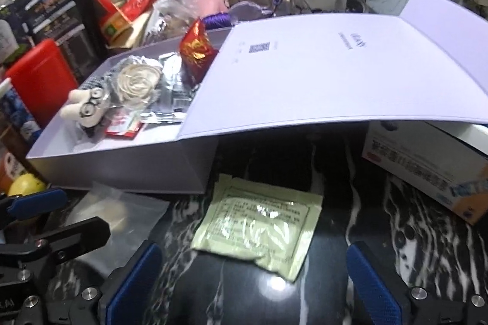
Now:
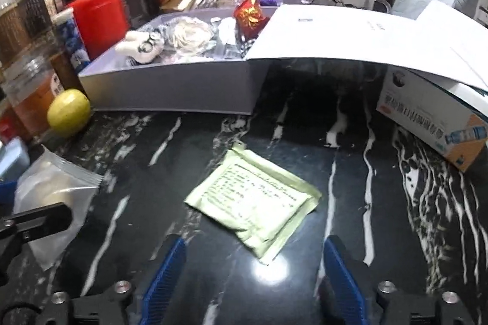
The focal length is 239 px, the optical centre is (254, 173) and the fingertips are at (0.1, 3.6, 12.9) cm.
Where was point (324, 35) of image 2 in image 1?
[285, 67]
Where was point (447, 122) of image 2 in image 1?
[453, 172]
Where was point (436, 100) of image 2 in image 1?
[440, 146]
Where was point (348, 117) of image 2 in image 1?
[326, 179]
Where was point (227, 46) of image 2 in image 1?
[174, 94]
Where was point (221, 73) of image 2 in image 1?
[159, 152]
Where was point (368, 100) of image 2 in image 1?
[351, 147]
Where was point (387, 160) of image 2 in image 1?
[376, 236]
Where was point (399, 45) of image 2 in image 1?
[388, 71]
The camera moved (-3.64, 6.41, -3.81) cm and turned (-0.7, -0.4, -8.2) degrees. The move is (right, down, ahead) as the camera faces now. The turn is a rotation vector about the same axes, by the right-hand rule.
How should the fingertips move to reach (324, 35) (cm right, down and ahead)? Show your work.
Match in image 1: (285, 67)
Lens distortion: too large to triangulate
Estimated depth: about 19.5 cm
Right of the camera: about 6.7 cm
Down from the camera: about -13.4 cm
From the fingertips = (right, down, depth) - fingertips = (6.7, -13.4, 19.5) - (0.1, 3.6, 12.9) = (6.6, -17.0, 6.6) cm
Is that point where the fingertips would close? no
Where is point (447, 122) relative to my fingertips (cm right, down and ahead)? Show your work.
Match in image 1: (453, 172)
Lens distortion: too large to triangulate
Estimated depth: about 15.9 cm
Right of the camera: about 17.3 cm
Down from the camera: about -4.6 cm
From the fingertips = (right, down, depth) - fingertips = (17.3, -4.6, 15.9) - (0.1, 3.6, 12.9) = (17.2, -8.2, 3.0) cm
Is that point where the fingertips would close? no
